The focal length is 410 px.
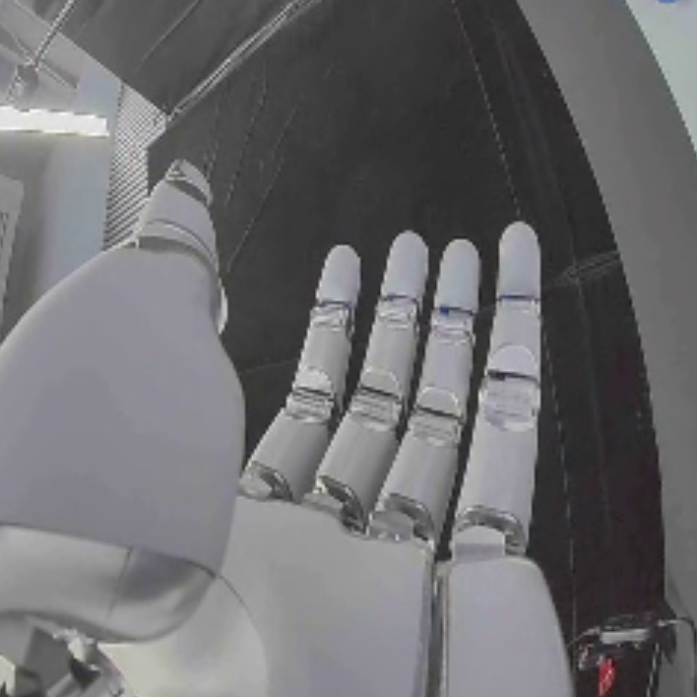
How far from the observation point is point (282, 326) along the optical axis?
920 mm

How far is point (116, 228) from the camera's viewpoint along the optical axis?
1275 mm

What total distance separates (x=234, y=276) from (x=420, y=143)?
0.512m

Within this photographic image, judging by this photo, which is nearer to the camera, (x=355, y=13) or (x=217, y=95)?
(x=355, y=13)

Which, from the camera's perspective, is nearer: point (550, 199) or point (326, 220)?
point (550, 199)

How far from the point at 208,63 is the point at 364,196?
734mm

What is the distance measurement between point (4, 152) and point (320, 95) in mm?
1834

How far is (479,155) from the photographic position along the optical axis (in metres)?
0.794

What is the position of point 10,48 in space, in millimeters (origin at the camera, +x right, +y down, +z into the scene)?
(-1915, -1409, 1481)

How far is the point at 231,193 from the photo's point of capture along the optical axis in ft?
3.277

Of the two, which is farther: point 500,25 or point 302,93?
point 302,93

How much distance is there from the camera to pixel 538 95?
2.427 ft

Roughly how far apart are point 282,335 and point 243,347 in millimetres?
107

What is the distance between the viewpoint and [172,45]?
3.428 feet

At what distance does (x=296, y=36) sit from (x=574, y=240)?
792 mm

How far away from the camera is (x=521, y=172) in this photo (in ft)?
2.537

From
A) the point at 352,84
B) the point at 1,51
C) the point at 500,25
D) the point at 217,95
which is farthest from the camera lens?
the point at 1,51

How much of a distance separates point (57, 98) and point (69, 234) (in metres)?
0.753

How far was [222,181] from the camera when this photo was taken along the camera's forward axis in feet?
3.324

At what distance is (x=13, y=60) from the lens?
4.916ft

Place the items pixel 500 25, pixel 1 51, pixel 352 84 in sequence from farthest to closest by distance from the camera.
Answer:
1. pixel 1 51
2. pixel 352 84
3. pixel 500 25

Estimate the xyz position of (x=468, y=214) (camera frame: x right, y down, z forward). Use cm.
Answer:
(25.1, -20.9, 81.0)

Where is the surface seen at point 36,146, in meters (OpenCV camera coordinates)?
(-1.684, -0.881, 1.622)
